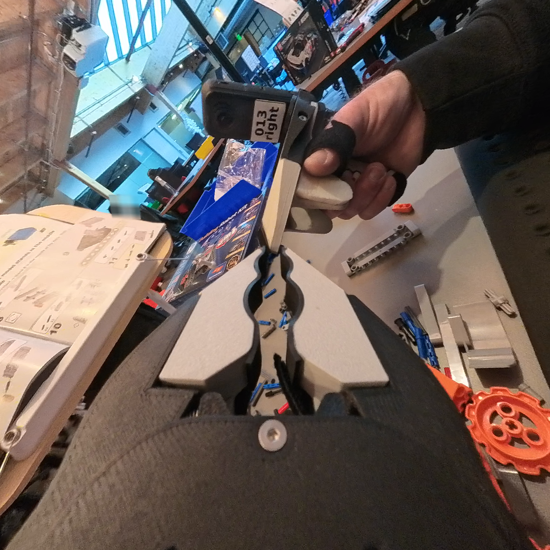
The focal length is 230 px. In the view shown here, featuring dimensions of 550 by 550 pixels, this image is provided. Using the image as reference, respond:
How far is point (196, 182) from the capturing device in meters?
2.358

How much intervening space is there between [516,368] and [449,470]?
0.153 metres

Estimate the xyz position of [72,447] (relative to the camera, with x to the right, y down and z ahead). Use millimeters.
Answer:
(-44, 38, 51)

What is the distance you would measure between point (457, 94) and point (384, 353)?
21.2 centimetres

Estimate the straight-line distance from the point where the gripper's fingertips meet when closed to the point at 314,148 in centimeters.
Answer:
7.9

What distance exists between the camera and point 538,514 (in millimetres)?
113

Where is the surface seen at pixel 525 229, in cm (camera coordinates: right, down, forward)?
(18.1, -3.3, 16.7)

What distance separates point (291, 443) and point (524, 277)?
20.0 cm

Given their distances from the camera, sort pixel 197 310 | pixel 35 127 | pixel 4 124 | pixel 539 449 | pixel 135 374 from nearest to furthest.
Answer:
pixel 135 374, pixel 197 310, pixel 539 449, pixel 4 124, pixel 35 127

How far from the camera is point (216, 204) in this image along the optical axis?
553mm

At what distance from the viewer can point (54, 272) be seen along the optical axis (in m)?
0.283

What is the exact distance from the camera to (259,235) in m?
0.163

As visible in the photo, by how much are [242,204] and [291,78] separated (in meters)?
1.635

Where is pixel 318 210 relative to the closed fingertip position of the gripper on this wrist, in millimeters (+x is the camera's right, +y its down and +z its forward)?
(39, -41, 52)

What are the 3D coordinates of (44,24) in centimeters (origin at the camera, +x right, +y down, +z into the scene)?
(-330.1, -358.3, 330.1)

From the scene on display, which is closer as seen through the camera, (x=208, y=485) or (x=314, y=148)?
(x=208, y=485)

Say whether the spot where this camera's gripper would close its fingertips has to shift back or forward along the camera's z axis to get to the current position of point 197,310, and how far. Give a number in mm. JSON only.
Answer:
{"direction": "back", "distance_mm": 65}

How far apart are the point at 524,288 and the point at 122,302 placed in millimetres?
358

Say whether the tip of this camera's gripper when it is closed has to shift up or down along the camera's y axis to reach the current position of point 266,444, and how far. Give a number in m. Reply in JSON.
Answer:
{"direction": "down", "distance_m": 0.052}

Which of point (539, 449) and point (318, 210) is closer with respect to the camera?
point (539, 449)

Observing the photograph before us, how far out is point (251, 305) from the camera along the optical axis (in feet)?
0.330

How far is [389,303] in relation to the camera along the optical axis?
226 mm

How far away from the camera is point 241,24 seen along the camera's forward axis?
16.109ft

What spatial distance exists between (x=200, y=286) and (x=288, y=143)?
32.8 centimetres

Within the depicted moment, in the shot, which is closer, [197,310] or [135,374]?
[135,374]

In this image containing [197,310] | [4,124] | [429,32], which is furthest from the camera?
[4,124]

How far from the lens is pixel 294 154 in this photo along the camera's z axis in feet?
0.524
